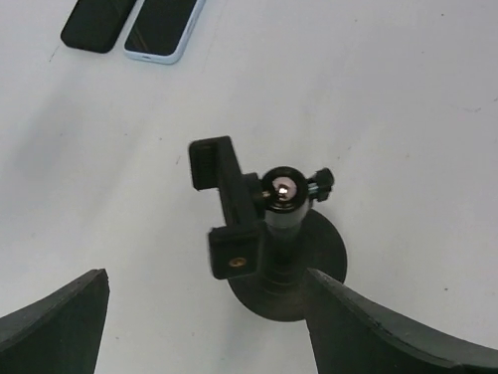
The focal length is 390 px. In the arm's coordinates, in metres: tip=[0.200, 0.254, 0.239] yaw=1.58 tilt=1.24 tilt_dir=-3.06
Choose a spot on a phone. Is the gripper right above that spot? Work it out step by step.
Phone: at (166, 19)
Going straight down, the gripper lands at: (260, 333)
Error right in the image ≈ -0.092 m
Error up in the image ≈ 0.369 m
Image right, in the arm's axes = (cos(yaw), sin(yaw)) = (cos(1.58), sin(1.58)) = (-0.009, 1.000)
Image up, in the arm's axes = (-sin(yaw), cos(yaw)) = (-1.000, -0.009)
Move = error right × image right + error up × image up = -0.092 × (-0.009, 1.000) + 0.369 × (-1.000, -0.009) = (-0.368, -0.095) m
New position = tip + move = (0.200, 0.254) + (-0.368, -0.095) = (-0.168, 0.159) m
Length of the move = √((-0.368)² + (-0.095)²) = 0.380 m
Lined up (within 0.02 m)? 0.380 ≥ 0.02, so no
